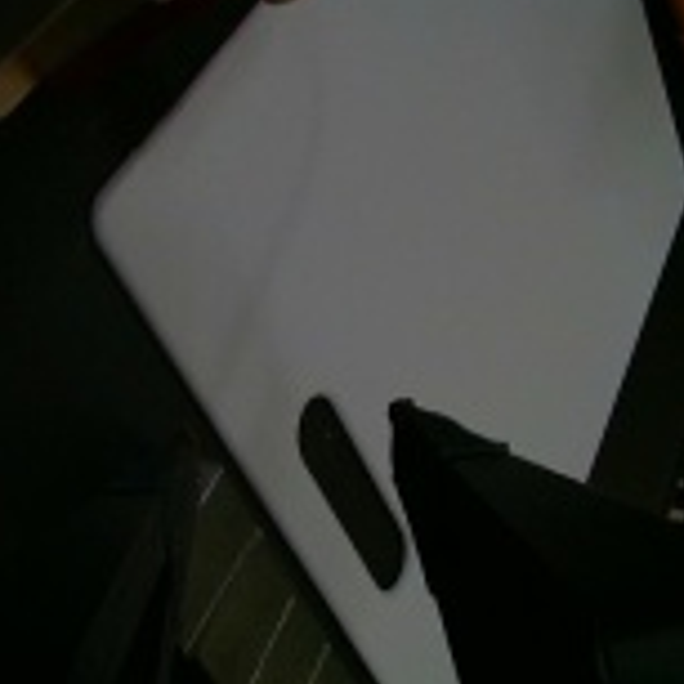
Quick one: depth of pixel (409,350)? (in centimeters) Round it. Digits only.

30

Which has the larger distance to the camera, pixel (359,176) or pixel (172,212)?

pixel (359,176)

Does the camera see pixel (225,145) from a shorter distance than pixel (422,270)? Return a boolean.

true

What depth does the camera see pixel (42,364) at? (in centimeters) Round it. Digits only.

20

Depth reading at pixel (87,279)? (in centimeters) Round it. Digits only.

21

